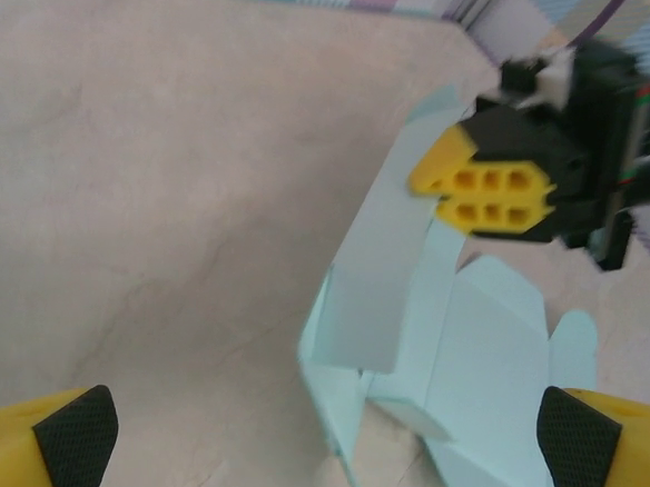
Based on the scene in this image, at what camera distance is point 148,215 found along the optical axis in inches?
10.27

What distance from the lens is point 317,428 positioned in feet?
0.78

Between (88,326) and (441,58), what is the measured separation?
0.54 meters

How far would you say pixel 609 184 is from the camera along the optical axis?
0.19 meters

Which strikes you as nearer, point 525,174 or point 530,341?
point 525,174

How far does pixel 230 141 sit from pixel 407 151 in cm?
13.4

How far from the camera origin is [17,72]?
0.890 feet

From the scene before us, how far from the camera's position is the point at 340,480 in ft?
0.75

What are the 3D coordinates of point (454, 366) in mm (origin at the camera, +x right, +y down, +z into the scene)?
(91, 86, 306)

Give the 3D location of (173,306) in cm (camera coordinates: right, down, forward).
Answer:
(-8.3, 3.4, 23.8)

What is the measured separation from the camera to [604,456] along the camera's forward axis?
0.07 metres

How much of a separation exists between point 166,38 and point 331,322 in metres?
0.30

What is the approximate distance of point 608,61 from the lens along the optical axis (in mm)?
183

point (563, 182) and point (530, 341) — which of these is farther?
point (530, 341)

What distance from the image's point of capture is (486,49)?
71.9 centimetres

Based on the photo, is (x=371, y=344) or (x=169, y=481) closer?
(x=371, y=344)

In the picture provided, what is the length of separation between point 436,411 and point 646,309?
340 millimetres

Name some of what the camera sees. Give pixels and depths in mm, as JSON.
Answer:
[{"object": "paper box", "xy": [463, 358], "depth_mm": 314}]
